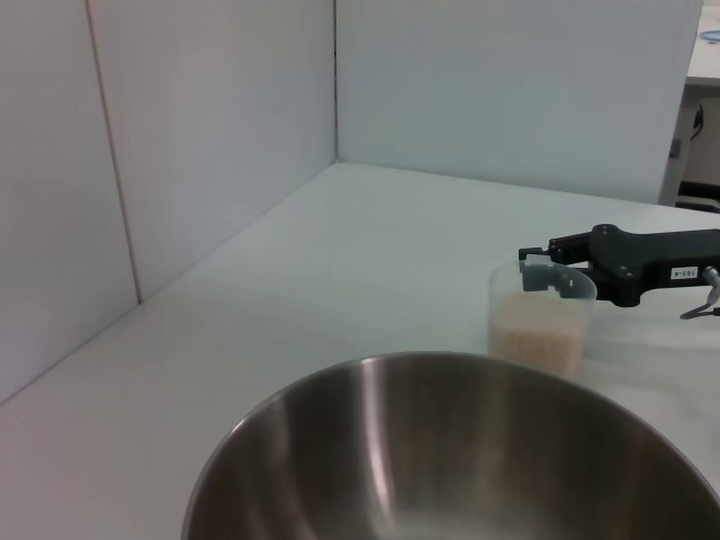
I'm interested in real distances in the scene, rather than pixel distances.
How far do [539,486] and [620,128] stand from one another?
0.509 metres

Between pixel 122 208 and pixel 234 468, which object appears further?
pixel 122 208

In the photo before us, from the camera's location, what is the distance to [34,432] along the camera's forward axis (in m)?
0.455

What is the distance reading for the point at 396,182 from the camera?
0.832 metres

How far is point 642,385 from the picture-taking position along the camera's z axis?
48.8 cm

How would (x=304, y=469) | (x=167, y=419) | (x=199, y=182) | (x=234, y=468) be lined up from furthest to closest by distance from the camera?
(x=199, y=182)
(x=167, y=419)
(x=304, y=469)
(x=234, y=468)

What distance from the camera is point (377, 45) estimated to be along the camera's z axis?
80.8 cm

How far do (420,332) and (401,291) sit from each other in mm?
66

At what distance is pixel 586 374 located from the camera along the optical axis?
501 millimetres

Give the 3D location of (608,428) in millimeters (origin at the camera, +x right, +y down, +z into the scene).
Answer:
(123, 75, 334)

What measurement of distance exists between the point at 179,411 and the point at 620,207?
1.735 feet

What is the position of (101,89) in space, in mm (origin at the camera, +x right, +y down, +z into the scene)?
(-182, -133, 502)

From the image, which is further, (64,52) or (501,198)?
(501,198)

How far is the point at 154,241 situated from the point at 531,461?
37.4 centimetres

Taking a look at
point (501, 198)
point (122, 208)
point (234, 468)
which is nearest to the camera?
point (234, 468)

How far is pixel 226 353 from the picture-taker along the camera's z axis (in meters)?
0.529

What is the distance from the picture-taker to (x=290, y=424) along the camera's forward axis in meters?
0.351

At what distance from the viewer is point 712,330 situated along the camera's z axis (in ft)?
1.798

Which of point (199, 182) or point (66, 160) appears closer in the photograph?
point (66, 160)

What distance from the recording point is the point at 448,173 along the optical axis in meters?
0.849

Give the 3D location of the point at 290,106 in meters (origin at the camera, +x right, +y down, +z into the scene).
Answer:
(-0.068, -0.184, 0.758)

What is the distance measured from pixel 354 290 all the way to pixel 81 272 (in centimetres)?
22.5

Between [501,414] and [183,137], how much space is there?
377 millimetres
